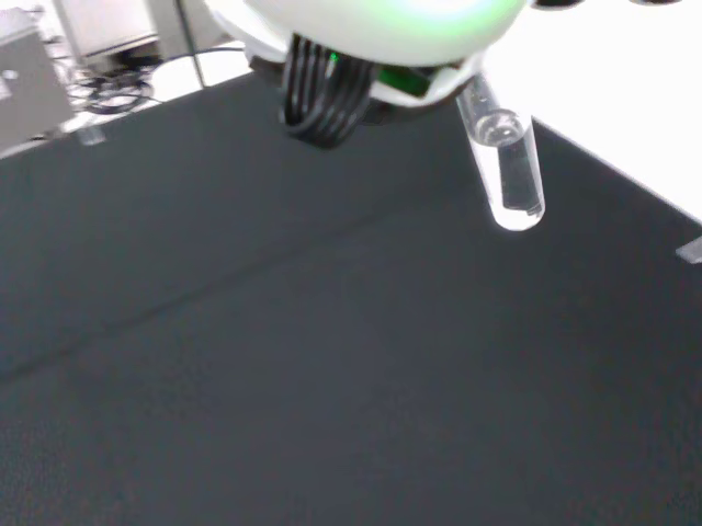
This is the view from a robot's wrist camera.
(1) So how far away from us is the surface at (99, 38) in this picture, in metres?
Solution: 2.269 m from the camera.
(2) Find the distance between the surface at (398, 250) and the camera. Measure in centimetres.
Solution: Its depth is about 58.7 cm.
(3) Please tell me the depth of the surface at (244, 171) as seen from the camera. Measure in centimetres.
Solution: Depth: 69.4 cm.
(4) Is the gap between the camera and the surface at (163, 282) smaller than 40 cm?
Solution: Nope
